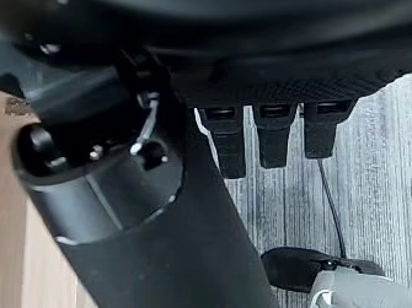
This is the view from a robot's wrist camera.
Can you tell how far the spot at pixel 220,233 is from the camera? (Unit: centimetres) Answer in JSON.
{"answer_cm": 7}
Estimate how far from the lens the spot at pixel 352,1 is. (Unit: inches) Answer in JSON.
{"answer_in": 2}
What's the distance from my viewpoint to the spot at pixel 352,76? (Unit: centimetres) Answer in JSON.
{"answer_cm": 7}
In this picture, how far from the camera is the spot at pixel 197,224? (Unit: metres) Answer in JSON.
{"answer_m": 0.07}
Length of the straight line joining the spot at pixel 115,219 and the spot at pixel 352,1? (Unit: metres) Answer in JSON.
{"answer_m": 0.05}
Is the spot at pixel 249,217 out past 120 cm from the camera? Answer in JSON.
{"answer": false}
